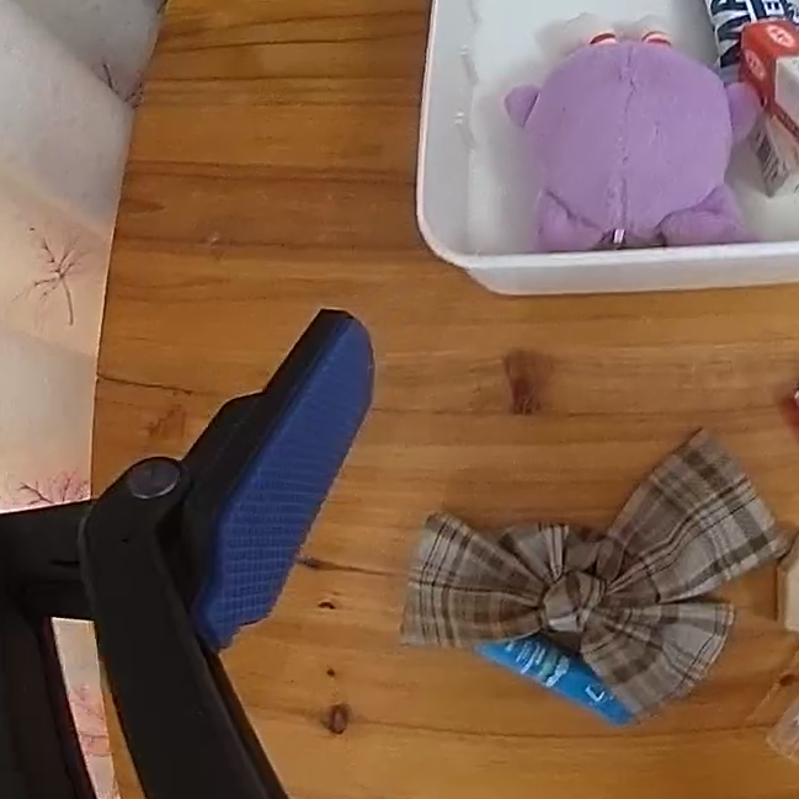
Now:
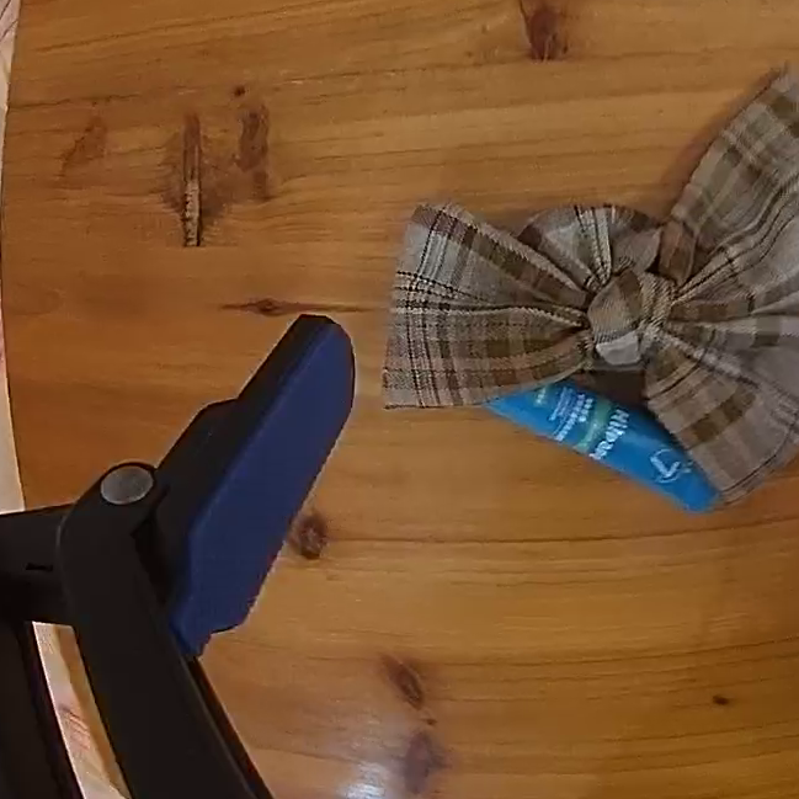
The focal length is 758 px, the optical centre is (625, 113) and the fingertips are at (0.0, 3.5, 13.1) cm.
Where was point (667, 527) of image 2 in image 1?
[595, 732]
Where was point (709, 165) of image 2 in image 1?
[637, 499]
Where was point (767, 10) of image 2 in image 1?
[690, 383]
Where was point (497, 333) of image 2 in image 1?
[482, 607]
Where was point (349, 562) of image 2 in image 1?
[365, 738]
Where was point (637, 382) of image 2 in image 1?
[576, 643]
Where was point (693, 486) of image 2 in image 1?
[614, 708]
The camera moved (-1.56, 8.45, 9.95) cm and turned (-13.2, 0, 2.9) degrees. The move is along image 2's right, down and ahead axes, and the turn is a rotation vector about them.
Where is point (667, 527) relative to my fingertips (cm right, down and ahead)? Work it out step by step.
Same point in image 1: (595, 732)
Lens distortion: too large to triangulate
Depth ≈ 24.6 cm
Right of the camera ≈ 1.5 cm
Down from the camera ≈ 15.0 cm
From the fingertips = (right, down, depth) - fingertips = (1.5, 15.0, 24.6) - (0.0, 3.5, 13.1) = (1.5, 11.5, 11.5) cm
Between the fingers? no
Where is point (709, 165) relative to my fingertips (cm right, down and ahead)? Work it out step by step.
Same point in image 1: (637, 499)
Lens distortion: too large to triangulate
Depth ≈ 25.2 cm
Right of the camera = (x - centre x) * depth / focal length = (709 - 625) * 25.2 / 758 = 2.8 cm
Down from the camera = (y - centre y) * depth / focal length = (165 - 113) * 25.2 / 758 = 1.7 cm
From the fingertips = (right, down, depth) - fingertips = (2.8, 1.7, 25.2) - (0.0, 3.5, 13.1) = (2.8, -1.8, 12.1) cm
Between the fingers? no
